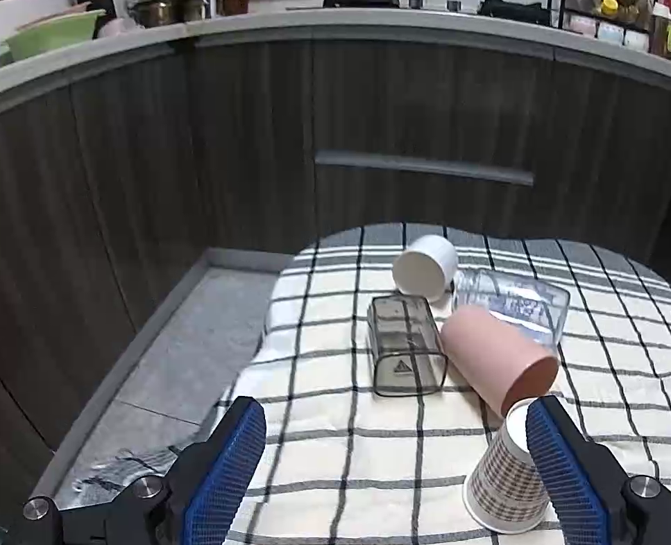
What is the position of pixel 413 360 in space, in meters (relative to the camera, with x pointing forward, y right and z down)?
(0.427, 0.079, 0.091)

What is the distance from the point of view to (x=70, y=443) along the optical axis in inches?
31.28

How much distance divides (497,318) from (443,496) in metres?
0.18

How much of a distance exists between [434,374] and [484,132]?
0.80 metres

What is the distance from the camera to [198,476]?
0.08 m

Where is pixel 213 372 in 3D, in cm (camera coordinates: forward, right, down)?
(108.5, -33.0, 25.9)

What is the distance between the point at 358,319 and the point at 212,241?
1.03 meters

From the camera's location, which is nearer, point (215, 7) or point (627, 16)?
point (627, 16)

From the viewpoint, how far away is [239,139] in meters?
1.18

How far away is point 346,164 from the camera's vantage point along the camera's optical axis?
1.14 metres

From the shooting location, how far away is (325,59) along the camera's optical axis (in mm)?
993

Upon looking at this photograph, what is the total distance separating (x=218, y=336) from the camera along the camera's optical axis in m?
1.20

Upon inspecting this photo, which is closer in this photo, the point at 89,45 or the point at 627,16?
the point at 89,45

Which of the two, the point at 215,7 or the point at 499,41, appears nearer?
the point at 499,41

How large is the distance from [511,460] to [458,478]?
3.44 inches

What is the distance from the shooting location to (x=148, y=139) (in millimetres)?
1001

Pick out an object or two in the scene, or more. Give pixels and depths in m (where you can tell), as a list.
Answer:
- pink cup (498, 358): 0.343 m
- patterned paper cup (503, 485): 0.248 m
- smoky clear square cup (404, 355)
- clear bottle (515, 303)
- checked cloth (366, 487): 0.310 m
- white cup (425, 265): 0.483 m

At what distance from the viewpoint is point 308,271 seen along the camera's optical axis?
0.57 m
